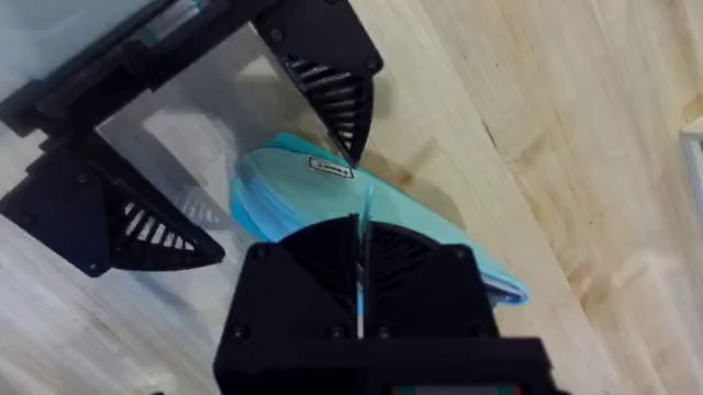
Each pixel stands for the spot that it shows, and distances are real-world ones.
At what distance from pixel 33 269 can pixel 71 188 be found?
0.158 meters

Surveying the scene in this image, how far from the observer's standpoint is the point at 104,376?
0.311 metres

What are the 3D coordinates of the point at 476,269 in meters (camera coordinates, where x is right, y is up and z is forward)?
(0.045, -0.029, 0.151)

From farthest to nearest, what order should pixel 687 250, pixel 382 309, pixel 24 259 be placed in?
pixel 687 250 → pixel 24 259 → pixel 382 309

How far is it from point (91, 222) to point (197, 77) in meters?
0.136

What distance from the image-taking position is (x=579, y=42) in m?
0.355

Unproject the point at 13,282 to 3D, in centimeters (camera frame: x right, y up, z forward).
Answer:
(-23.8, -6.3, 27.9)

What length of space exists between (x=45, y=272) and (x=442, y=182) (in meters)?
0.309

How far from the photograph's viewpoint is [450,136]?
34.3cm

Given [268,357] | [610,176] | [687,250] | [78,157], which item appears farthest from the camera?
[687,250]

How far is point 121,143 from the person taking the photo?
0.908ft

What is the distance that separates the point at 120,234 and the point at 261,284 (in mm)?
92

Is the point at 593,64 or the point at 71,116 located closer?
the point at 71,116

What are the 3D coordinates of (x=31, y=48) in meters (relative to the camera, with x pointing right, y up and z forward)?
(-0.204, 0.090, 0.251)

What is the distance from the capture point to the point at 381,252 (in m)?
0.168

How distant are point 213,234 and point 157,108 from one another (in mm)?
100

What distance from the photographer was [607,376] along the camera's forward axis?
0.466 m

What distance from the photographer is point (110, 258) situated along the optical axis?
19.0cm

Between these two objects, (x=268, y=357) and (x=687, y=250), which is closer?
(x=268, y=357)

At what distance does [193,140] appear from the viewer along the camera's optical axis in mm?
289

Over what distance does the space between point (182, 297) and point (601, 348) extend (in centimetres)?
44.5

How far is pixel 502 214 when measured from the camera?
1.230ft
